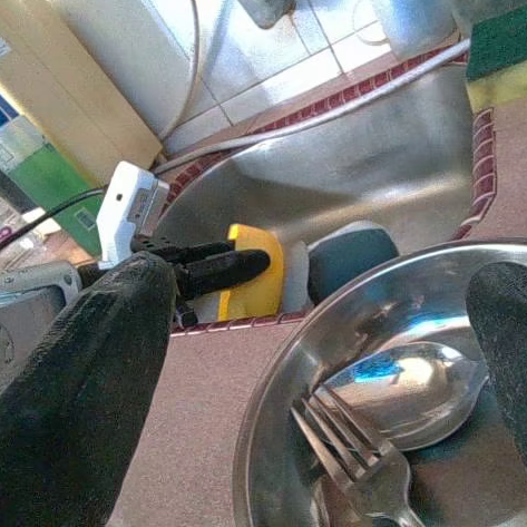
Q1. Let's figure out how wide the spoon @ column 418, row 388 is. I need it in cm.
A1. about 3.8 cm

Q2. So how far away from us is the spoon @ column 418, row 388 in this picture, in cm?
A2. about 15.8 cm

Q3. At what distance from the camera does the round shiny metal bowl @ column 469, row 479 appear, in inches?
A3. about 5.5 in

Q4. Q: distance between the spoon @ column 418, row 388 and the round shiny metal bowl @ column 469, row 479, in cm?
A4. about 3.1 cm

